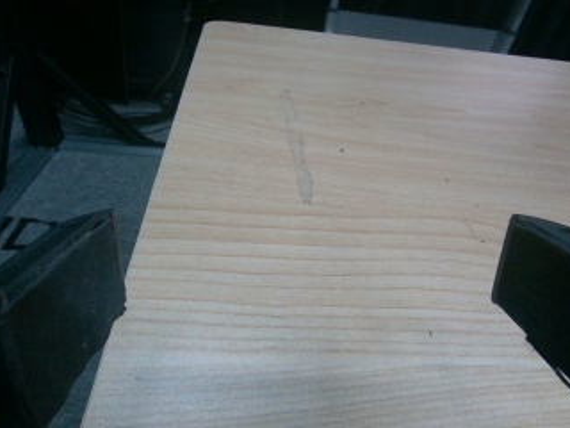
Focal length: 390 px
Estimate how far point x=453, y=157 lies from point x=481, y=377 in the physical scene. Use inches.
Estimated: 7.4 inches.
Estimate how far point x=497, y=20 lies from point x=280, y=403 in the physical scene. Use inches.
Estimated: 63.5 inches.
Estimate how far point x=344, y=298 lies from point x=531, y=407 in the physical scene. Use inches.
Estimated: 3.8 inches.
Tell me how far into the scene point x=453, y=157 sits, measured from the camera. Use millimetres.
About 319 millimetres from the camera.
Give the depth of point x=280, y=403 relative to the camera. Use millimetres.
Maybe 163 millimetres.
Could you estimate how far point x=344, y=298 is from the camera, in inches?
Its depth is about 8.2 inches.
